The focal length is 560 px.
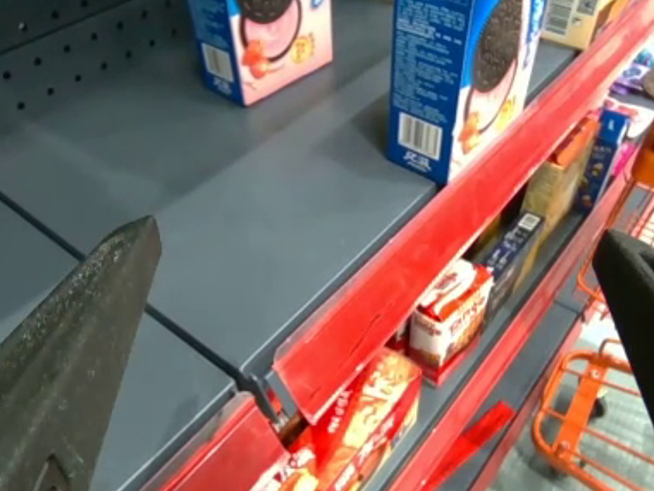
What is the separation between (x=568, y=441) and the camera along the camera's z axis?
1063 millimetres

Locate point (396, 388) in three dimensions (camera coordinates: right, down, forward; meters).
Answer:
(0.072, 0.149, 0.580)

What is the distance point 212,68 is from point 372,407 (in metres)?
0.35

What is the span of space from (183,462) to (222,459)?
0.069 ft

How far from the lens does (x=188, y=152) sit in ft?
1.28

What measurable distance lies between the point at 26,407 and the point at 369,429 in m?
0.51

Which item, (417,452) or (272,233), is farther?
(417,452)

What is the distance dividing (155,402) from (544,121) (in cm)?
35.4

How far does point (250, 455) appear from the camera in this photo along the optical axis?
0.27 m

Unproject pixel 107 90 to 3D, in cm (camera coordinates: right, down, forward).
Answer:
(-16.8, -11.8, 43.9)

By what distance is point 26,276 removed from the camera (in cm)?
32.1

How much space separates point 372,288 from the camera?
326 mm

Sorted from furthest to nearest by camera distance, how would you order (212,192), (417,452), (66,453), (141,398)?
(417,452) > (212,192) > (141,398) > (66,453)

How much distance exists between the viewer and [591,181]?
2.866 ft

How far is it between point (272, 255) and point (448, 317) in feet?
1.11

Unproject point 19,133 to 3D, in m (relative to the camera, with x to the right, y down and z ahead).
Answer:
(-0.220, -0.080, 0.408)

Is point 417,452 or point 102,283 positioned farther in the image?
point 417,452

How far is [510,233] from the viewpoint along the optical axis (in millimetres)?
748

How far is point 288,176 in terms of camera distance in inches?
14.65

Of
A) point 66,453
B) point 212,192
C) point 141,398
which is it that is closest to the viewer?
point 66,453

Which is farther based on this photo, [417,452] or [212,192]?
[417,452]

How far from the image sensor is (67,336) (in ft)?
0.29

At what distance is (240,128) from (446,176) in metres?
0.15
